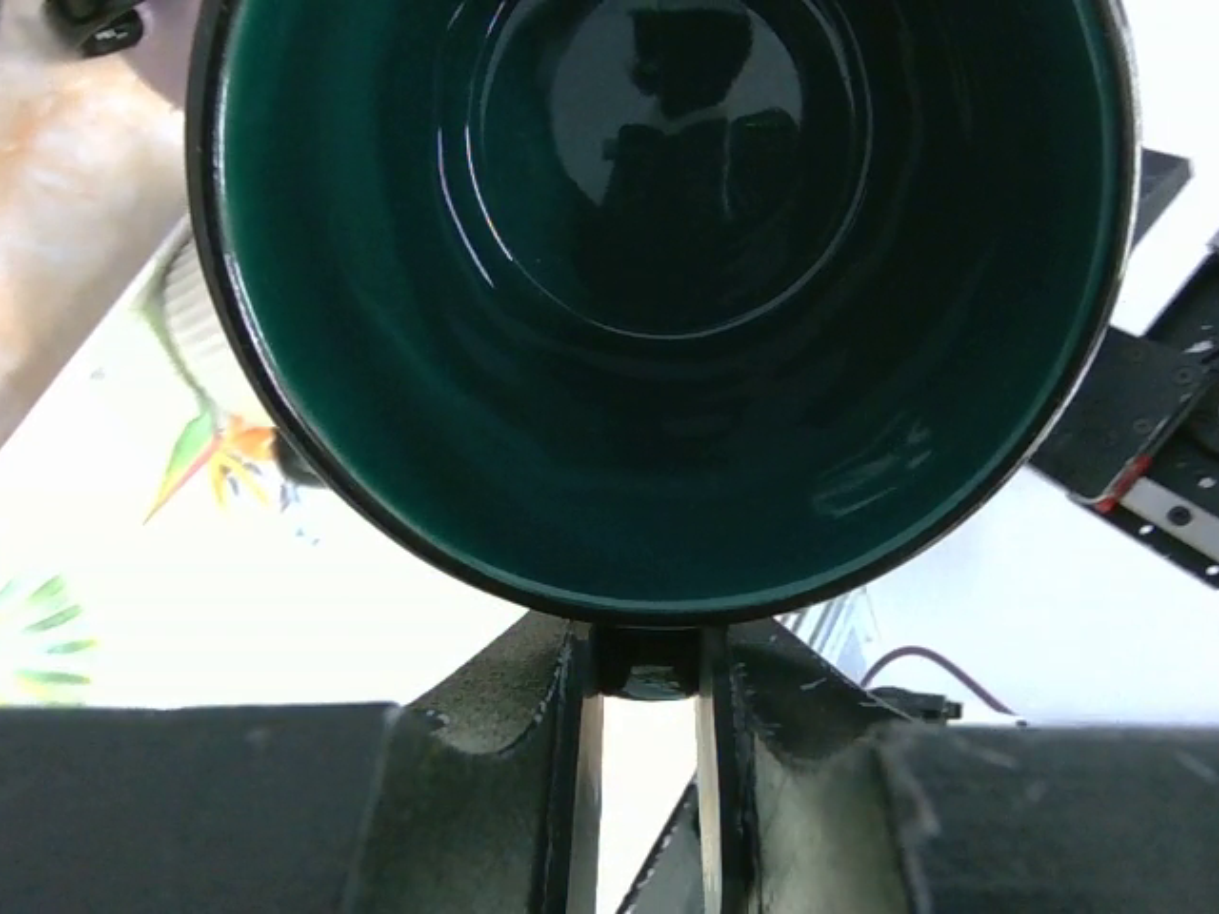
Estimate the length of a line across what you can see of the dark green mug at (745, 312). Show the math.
True size ≈ 9.7 cm
Edge pixels: (221, 312), (1107, 312)
Size in the image = 1107 − 221 = 886 px
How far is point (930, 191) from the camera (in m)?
0.12
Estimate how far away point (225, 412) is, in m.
0.31
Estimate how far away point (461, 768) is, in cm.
4.5
